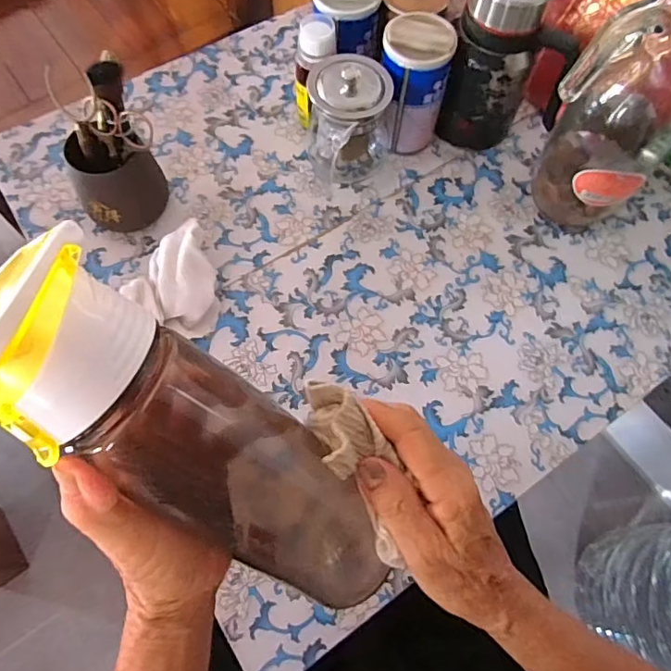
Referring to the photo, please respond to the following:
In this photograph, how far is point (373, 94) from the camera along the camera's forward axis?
464 millimetres

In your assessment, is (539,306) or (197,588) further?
(539,306)

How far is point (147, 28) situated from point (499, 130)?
0.612 metres

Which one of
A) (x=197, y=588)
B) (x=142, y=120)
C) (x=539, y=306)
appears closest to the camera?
(x=197, y=588)

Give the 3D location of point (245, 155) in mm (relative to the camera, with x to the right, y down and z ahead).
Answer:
(-96, -192, 556)

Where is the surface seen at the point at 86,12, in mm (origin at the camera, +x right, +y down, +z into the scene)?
(-393, -510, 808)

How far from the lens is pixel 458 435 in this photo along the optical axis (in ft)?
1.498

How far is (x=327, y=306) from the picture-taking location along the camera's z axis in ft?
1.624

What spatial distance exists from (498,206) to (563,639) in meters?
0.386

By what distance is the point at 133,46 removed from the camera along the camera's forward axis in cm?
80.0

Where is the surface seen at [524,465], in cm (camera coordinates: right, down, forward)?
(15.6, 10.6, 44.8)

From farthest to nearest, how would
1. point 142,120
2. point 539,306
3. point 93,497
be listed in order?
1. point 142,120
2. point 539,306
3. point 93,497

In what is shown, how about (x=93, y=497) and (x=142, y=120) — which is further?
(x=142, y=120)

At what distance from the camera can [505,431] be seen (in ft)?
1.505

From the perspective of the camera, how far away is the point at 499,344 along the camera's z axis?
1.594ft

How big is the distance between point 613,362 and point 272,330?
30.8cm

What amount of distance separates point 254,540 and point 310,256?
27.6cm

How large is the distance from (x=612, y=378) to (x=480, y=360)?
0.383 feet

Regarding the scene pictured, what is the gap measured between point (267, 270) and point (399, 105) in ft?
0.665

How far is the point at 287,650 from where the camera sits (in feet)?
1.298

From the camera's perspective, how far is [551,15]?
0.542m

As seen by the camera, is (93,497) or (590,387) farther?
(590,387)

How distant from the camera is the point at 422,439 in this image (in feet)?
0.952
